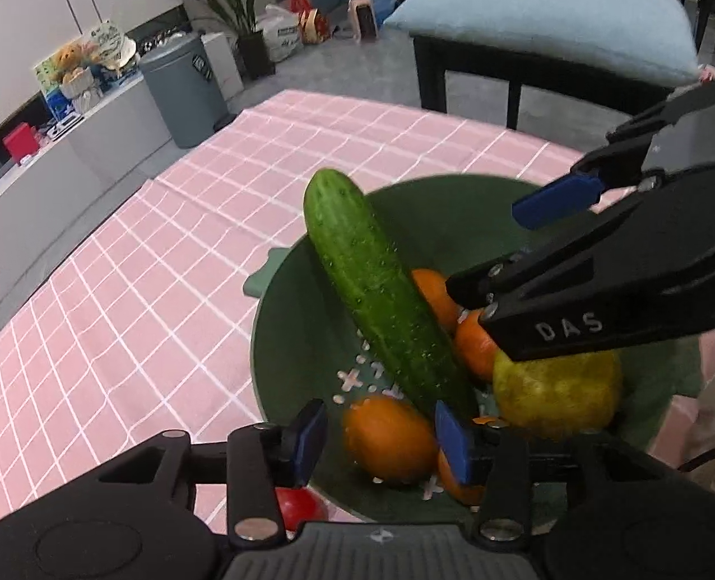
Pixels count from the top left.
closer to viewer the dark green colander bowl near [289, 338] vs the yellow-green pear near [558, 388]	yellow-green pear
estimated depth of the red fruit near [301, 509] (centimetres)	19
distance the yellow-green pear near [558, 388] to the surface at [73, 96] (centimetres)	182
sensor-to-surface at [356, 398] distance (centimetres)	23
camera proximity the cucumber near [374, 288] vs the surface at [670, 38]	cucumber near [374, 288]
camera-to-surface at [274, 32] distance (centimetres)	174
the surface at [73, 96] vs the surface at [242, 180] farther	surface at [73, 96]
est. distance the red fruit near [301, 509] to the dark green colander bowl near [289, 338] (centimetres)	9
